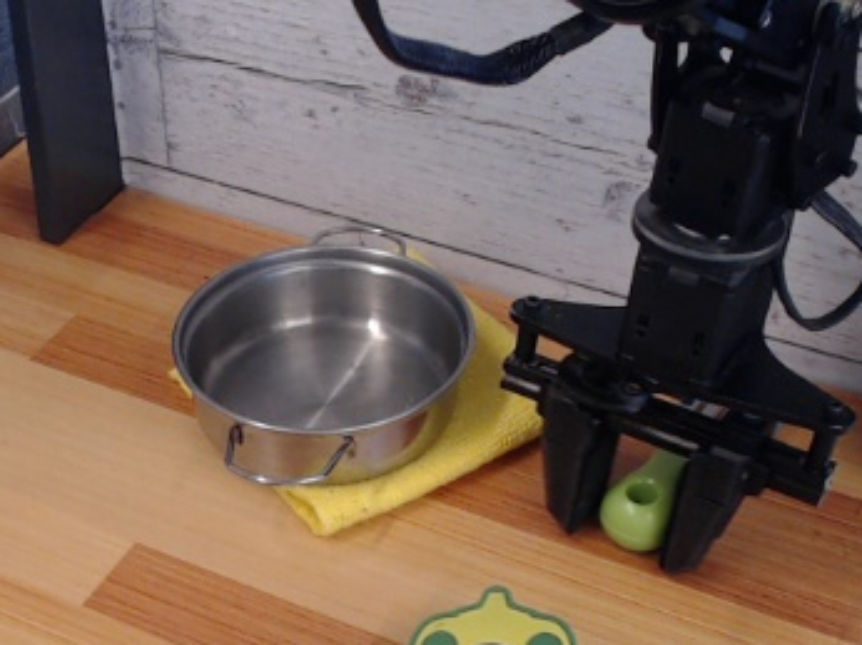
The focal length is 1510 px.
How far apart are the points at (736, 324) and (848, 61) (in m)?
0.078
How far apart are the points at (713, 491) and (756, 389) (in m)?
0.031
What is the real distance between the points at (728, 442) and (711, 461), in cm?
0.8
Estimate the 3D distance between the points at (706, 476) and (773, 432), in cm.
2.5
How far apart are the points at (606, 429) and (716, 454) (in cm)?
5.0
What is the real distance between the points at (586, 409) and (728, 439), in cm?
4.1
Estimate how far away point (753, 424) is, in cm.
43.0
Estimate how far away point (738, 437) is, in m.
0.430
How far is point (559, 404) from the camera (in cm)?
44.8
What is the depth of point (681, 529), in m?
0.448
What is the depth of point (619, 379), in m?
0.459
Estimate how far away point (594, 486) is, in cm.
48.6
